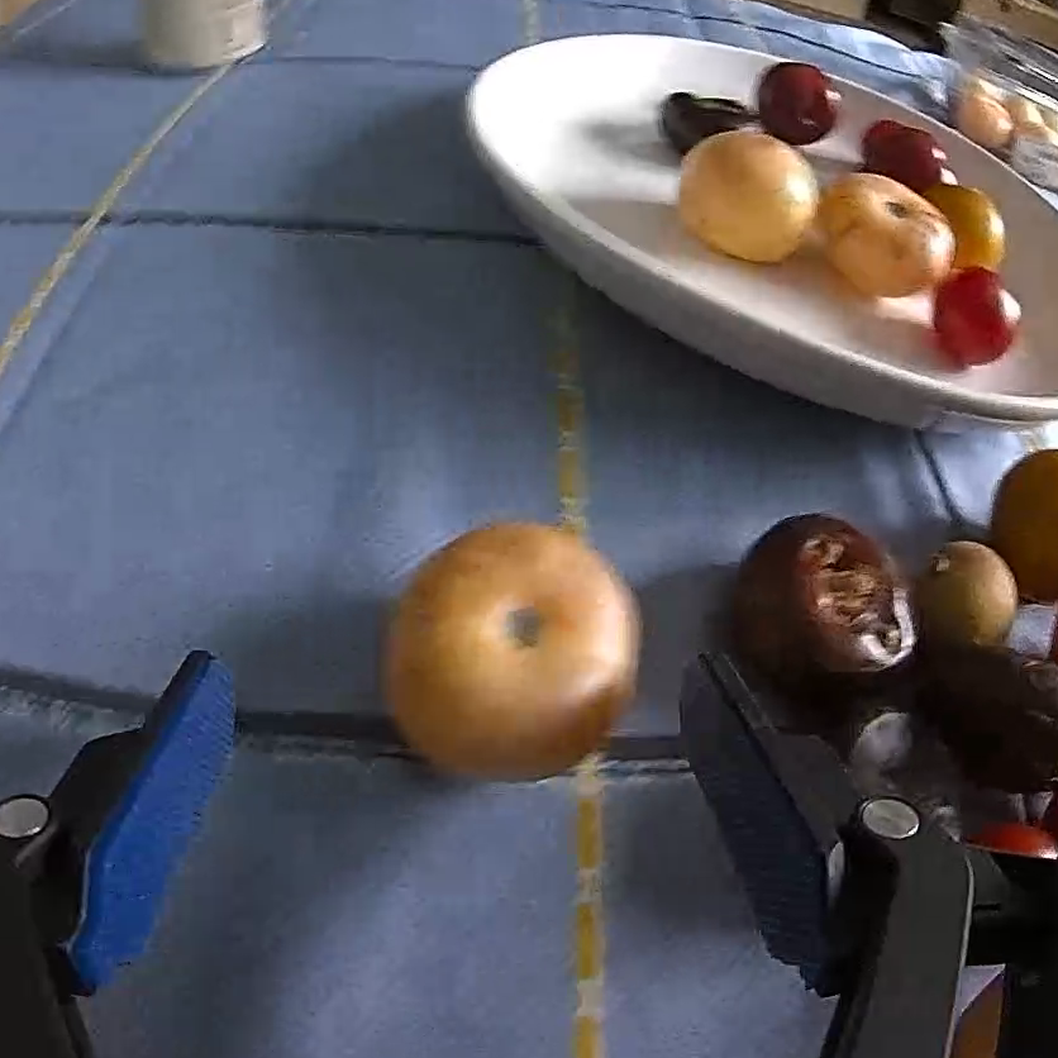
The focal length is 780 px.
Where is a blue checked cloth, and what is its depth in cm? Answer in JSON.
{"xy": [282, 372], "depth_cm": 19.5}
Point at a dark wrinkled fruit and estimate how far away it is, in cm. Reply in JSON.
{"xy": [1021, 720], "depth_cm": 10.7}
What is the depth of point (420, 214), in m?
0.249
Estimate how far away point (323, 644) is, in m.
0.146
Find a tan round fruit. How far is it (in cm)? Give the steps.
Location: (515, 629)
Opposite edges: (498, 776), (523, 523)
Span in pixels = sqrt((523 - 498)^2 + (776 - 523)^2) = 254 px
Real span: about 4.2 cm
Distance = focal length * real span / span in pixels = 780 * 4.2 / 254 = 12.9 cm
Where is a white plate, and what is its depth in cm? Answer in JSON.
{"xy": [565, 122], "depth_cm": 27.9}
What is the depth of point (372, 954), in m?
0.108
